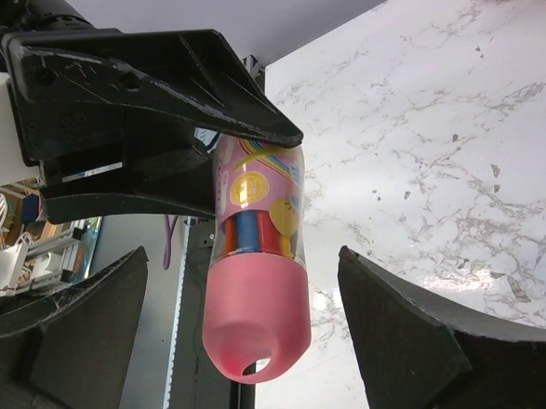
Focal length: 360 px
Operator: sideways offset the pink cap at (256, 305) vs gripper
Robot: 0.005 metres to the right
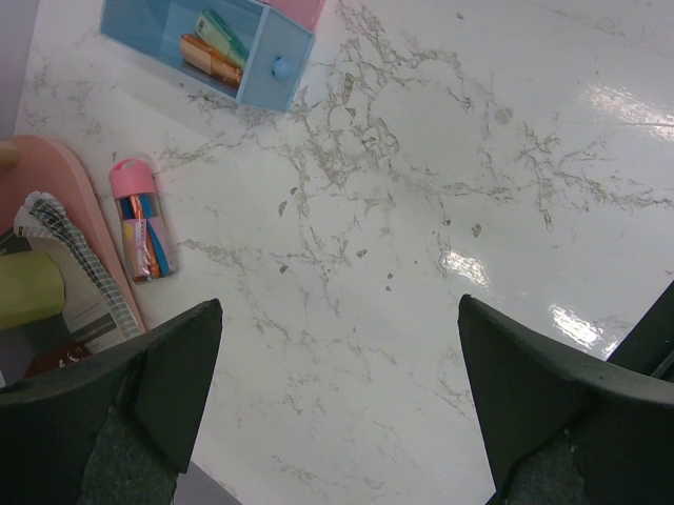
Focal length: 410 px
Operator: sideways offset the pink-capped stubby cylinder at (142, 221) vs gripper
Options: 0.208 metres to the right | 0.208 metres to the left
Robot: 0.208 metres to the left
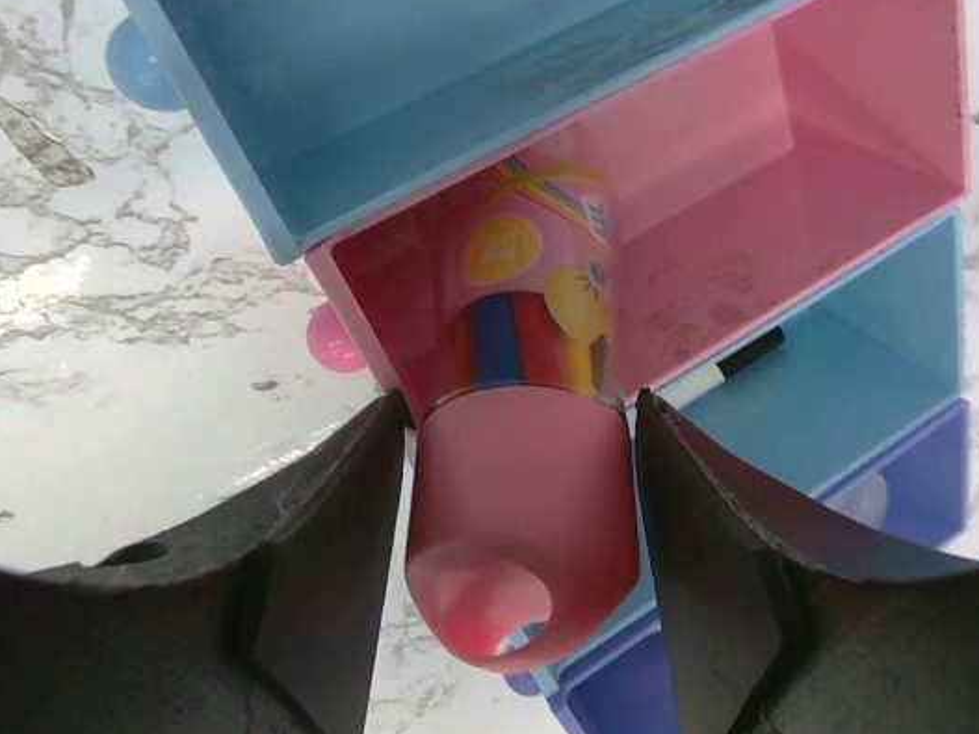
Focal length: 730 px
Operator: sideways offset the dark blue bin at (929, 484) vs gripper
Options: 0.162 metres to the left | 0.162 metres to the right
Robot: 0.162 metres to the right
